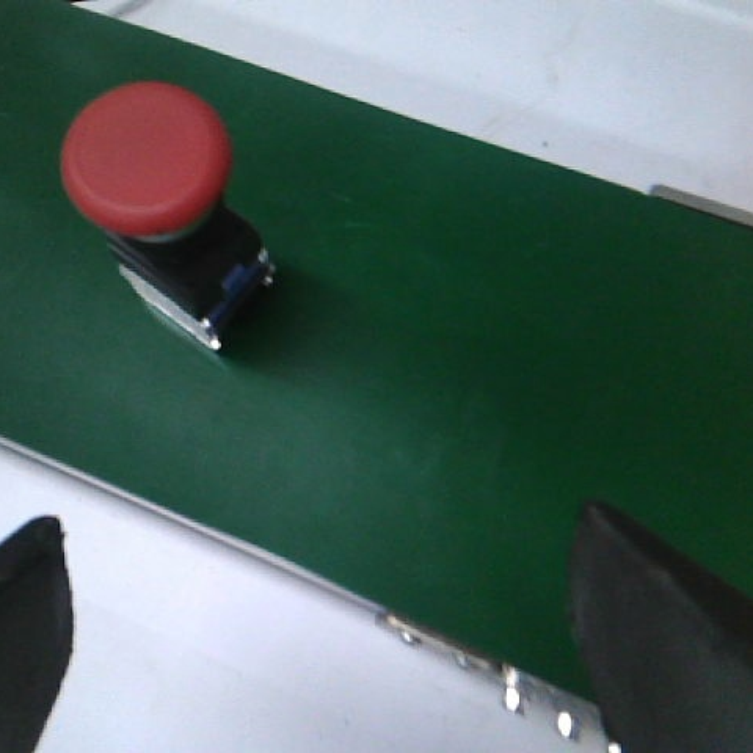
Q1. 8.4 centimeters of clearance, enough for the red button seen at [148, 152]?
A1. Yes.

